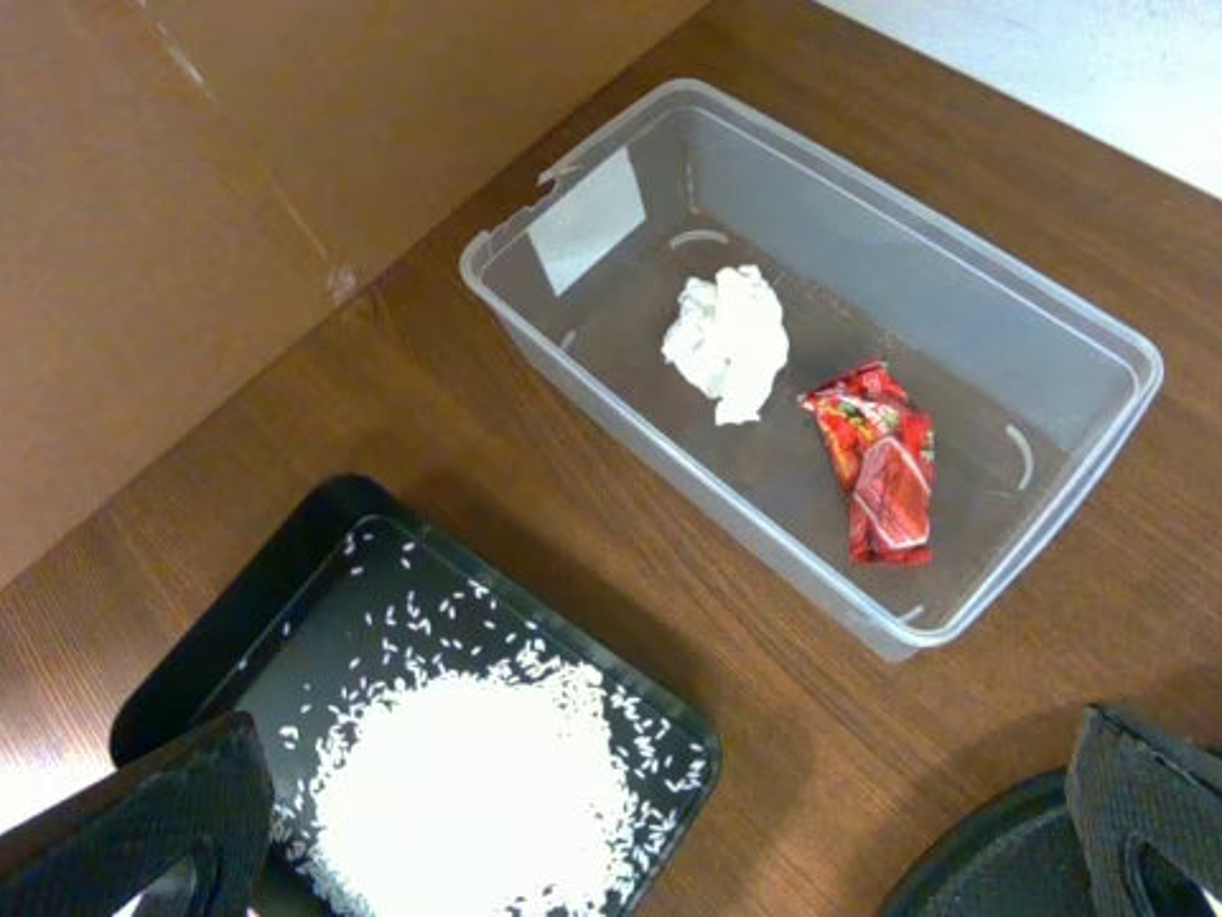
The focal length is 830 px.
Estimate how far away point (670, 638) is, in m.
0.44
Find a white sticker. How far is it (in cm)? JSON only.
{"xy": [599, 215], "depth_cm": 50.9}
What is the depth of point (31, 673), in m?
0.47
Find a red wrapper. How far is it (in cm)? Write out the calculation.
Pixel: (874, 429)
Opposite edges: (853, 371), (914, 563)
Size in pixels = sqrt((914 - 853)^2 + (563 - 371)^2) = 201 px
Physical size: about 11.0 cm
Distance = focal length * physical size / size in pixels = 830 * 11.0 / 201 = 45.4 cm
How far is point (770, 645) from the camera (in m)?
0.43
